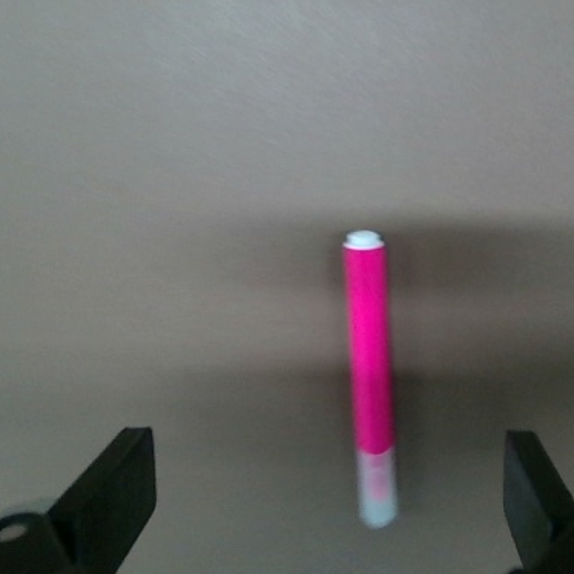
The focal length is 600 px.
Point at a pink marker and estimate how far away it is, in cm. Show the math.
Location: (369, 366)
Endpoints: (352, 380), (390, 378)
Size in the image = √((390 - 352)² + (380 - 378)²) = 38 px
Physical size ≈ 1.5 cm
Distance from the camera = focal length · physical size / size in the image = 600 · 1.5 / 38 = 23.7 cm
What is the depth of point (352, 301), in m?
0.233
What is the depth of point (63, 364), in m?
0.259
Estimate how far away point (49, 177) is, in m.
0.243
